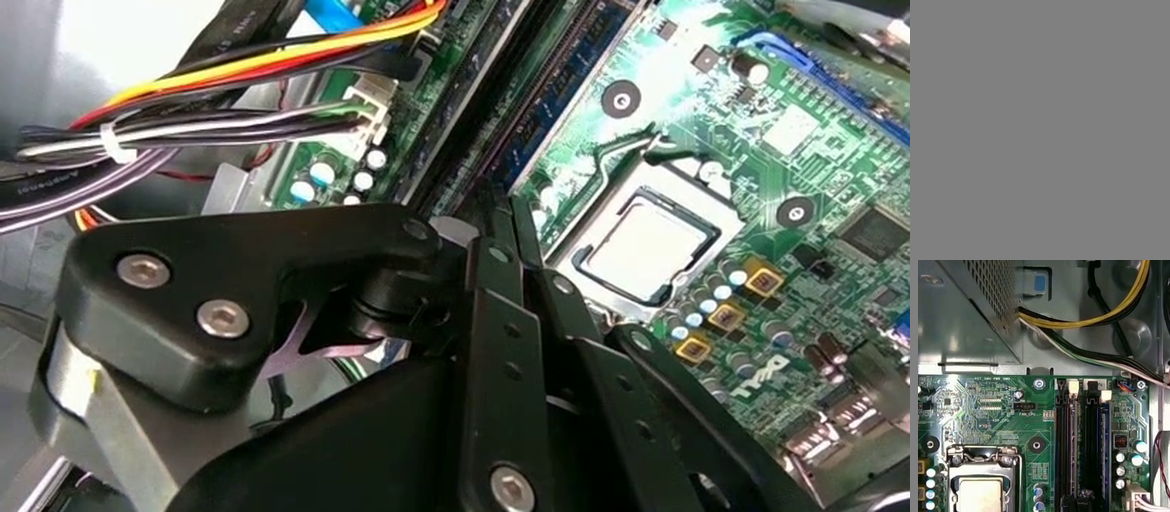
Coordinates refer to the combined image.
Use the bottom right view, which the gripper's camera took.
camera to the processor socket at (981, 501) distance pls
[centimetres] 18.6 cm.
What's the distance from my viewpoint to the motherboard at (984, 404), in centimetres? 19.7 cm.
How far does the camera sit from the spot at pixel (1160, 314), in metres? 0.203 m.
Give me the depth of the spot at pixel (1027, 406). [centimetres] 19.5 cm.
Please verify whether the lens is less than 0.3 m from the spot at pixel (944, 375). Yep.
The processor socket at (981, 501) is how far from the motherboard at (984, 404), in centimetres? 6.7 cm.
